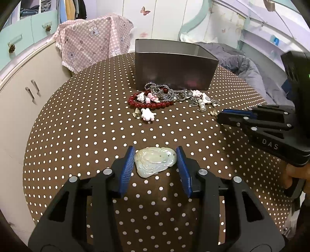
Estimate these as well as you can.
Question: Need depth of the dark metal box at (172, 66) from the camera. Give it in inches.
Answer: about 6.7 inches

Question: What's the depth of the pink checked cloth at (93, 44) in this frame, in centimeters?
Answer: about 67.9 centimeters

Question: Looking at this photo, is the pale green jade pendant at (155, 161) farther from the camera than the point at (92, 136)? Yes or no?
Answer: no

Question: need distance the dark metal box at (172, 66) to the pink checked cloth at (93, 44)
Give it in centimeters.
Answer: about 85.8 centimeters

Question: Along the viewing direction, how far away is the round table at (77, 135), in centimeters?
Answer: about 12.9 centimeters

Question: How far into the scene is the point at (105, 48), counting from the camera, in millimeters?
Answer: about 724 millimeters

